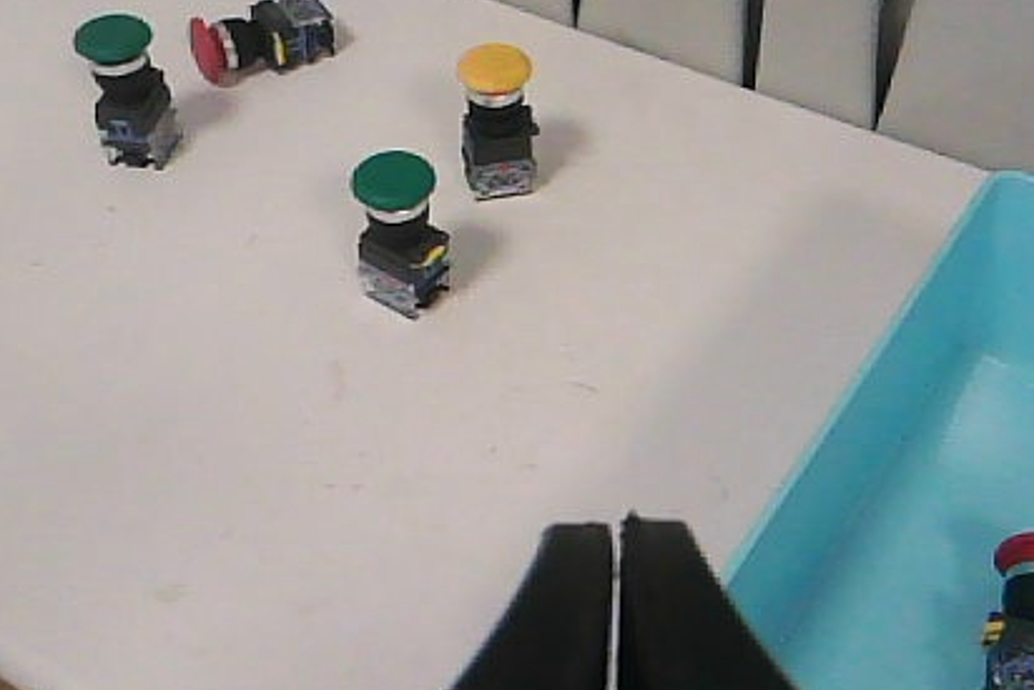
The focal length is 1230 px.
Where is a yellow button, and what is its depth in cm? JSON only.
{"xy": [495, 69], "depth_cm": 62.1}
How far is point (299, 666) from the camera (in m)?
0.479
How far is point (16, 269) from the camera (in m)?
0.618
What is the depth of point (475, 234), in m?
0.647
